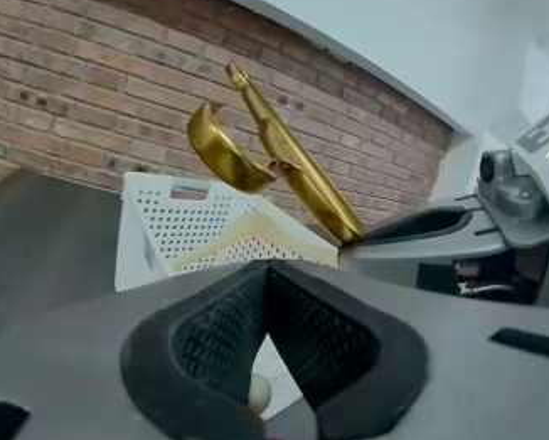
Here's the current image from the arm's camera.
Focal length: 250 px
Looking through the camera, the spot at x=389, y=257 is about 6 inches away.
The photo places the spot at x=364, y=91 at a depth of 36 inches.
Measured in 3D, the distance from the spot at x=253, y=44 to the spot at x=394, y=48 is 21 inches.
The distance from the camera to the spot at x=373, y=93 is 37 inches.
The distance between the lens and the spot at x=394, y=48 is 29 inches.
